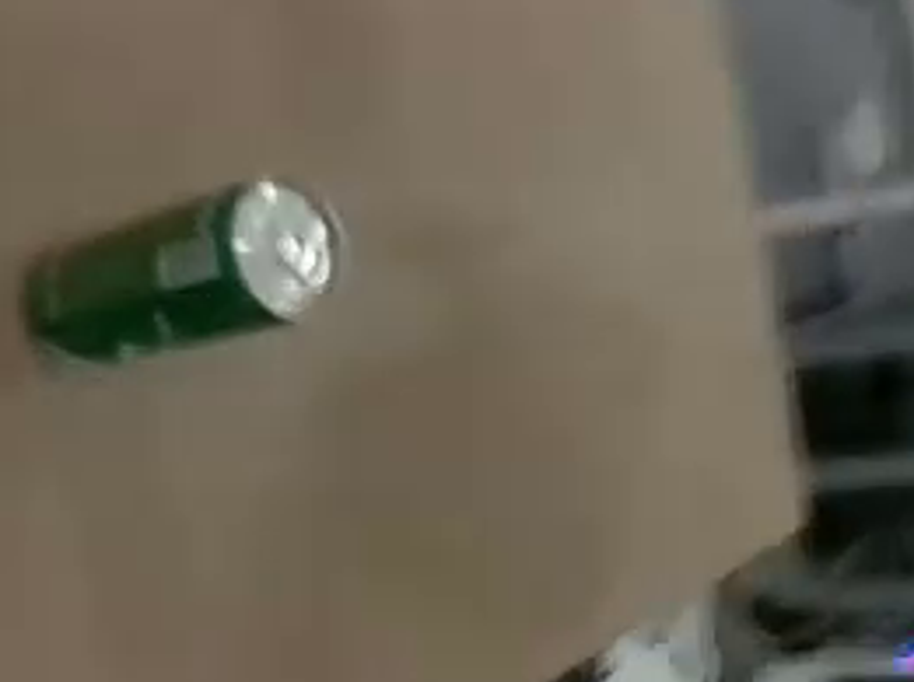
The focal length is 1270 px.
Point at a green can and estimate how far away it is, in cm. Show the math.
Pixel: (183, 274)
Edge pixels: (160, 209), (200, 340)
Size in the image = sqrt((200 - 160)**2 + (340 - 209)**2) = 137 px
True size ~ 4.9 cm
Distance = focal length * true size / size in the image = 1270 * 4.9 / 137 = 45.4 cm
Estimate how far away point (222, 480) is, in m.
0.556
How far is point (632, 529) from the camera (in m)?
0.830
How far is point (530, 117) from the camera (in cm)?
76.5
